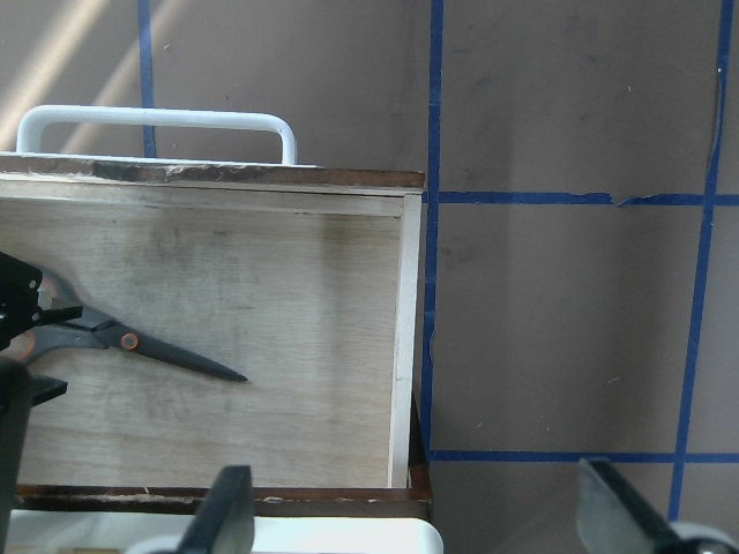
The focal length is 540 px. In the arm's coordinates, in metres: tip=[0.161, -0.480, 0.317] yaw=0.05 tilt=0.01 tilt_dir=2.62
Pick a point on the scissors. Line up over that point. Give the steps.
Scissors: pixel (96, 329)
Where the gripper would land: (396, 348)
Offset right in the picture ≈ -0.197 m
Offset up in the picture ≈ 0.010 m
Picture right, in the arm's axes = (cos(yaw), sin(yaw)) = (cos(0.05), sin(0.05)) = (0.999, 0.050)
Picture up, in the arm's axes = (-sin(yaw), cos(yaw)) = (-0.050, 0.999)
Move = offset right · picture right + offset up · picture up = -0.197 · (0.999, 0.050) + 0.010 · (-0.050, 0.999) = (-0.197, 0.000) m
Goal = tip + move = (0.161, -0.480) + (-0.197, 0.000) = (-0.036, -0.480) m
Distance to move = √((-0.197)² + 0.000²) = 0.197 m
Lined up to begin with (within 0.02 m)? 0.197 ≥ 0.02, so no
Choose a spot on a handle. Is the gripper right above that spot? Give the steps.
Handle: pixel (37, 118)
Where the gripper would land: (396, 348)
Offset right in the picture ≈ -0.209 m
Offset up in the picture ≈ 0.143 m
Picture right, in the arm's axes = (cos(yaw), sin(yaw)) = (cos(0.05), sin(0.05)) = (0.999, 0.050)
Picture up, in the arm's axes = (-sin(yaw), cos(yaw)) = (-0.050, 0.999)
Move = offset right · picture right + offset up · picture up = -0.209 · (0.999, 0.050) + 0.143 · (-0.050, 0.999) = (-0.216, 0.132) m
Goal = tip + move = (0.161, -0.480) + (-0.216, 0.132) = (-0.055, -0.348) m
Distance to move = √((-0.216)² + 0.132²) = 0.253 m
Lined up (within 0.02 m)? 0.253 ≥ 0.02, so no
